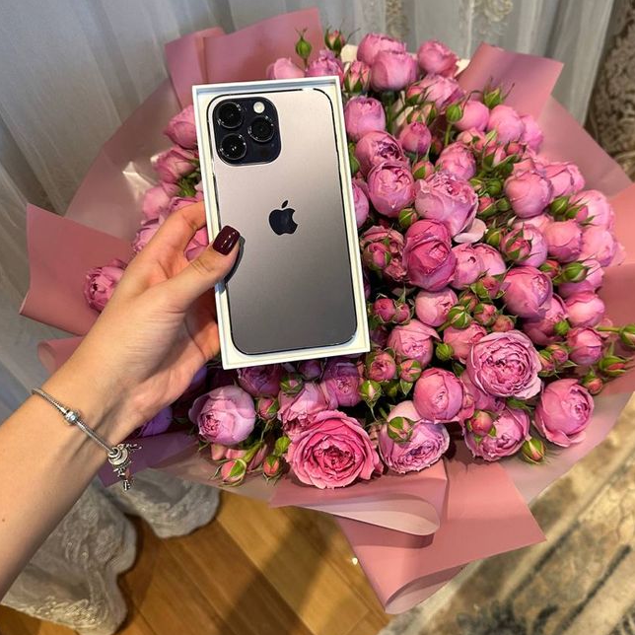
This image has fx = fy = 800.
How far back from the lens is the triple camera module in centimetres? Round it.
roughly 47 cm

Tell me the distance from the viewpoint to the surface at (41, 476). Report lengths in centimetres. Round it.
roughly 48 cm

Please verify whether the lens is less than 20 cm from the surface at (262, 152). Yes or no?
no

